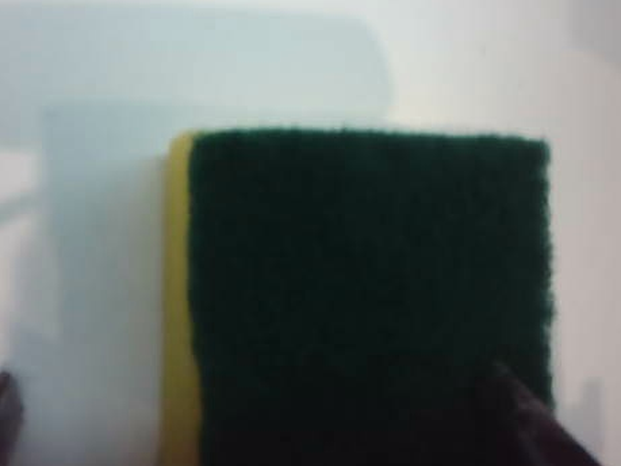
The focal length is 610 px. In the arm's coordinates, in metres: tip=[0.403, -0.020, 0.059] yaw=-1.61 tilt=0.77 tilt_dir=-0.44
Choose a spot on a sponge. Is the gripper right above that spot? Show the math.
Sponge: pixel (370, 286)
Going straight down, the gripper lands at: (253, 397)
Error right in the picture ≈ 0.016 m
Error up in the picture ≈ 0.017 m
Picture right, in the arm's axes = (cos(yaw), sin(yaw)) = (cos(-1.61), sin(-1.61)) = (-0.039, -0.999)
Picture up, in the arm's axes = (-sin(yaw), cos(yaw)) = (0.999, -0.039)
Move = error right × picture right + error up × picture up = 0.016 × (-0.039, -0.999) + 0.017 × (0.999, -0.039) = (0.016, -0.017) m
New position = tip + move = (0.403, -0.020) + (0.016, -0.017) = (0.419, -0.037) m
Distance to move = √(0.016² + (-0.017)²) = 0.023 m
Lined up (within 0.02 m)? 0.023 ≥ 0.02, so no
